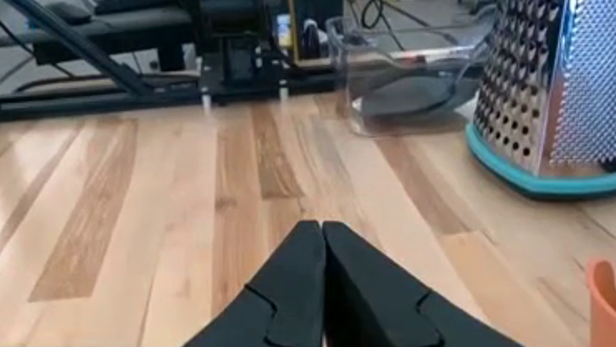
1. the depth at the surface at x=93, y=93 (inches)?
about 29.9 inches
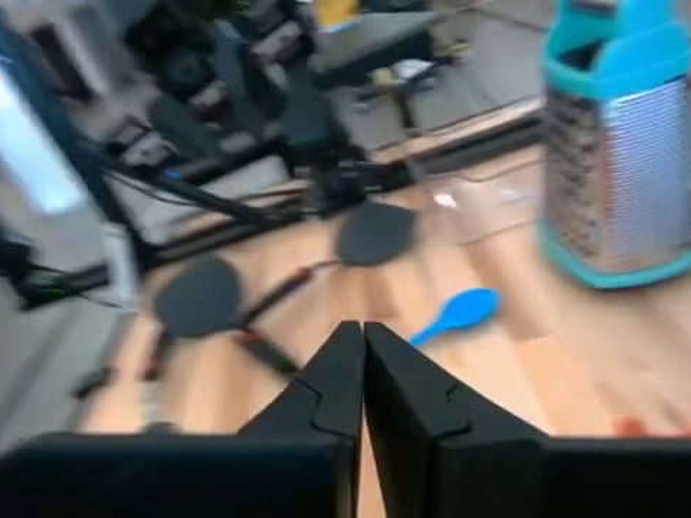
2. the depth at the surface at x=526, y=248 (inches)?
about 21.7 inches
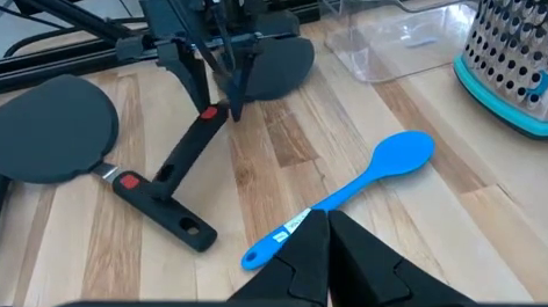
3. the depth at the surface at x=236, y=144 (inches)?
about 15.6 inches
